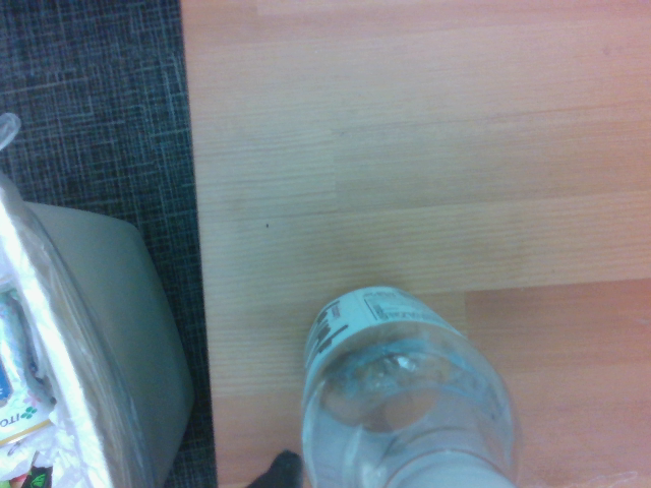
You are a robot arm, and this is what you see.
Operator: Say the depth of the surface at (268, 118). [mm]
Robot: Around 330 mm.
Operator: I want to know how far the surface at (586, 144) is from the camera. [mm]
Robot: Around 328 mm.
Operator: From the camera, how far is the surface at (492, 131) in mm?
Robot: 327 mm or so.
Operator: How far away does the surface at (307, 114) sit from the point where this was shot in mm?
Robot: Depth: 328 mm.
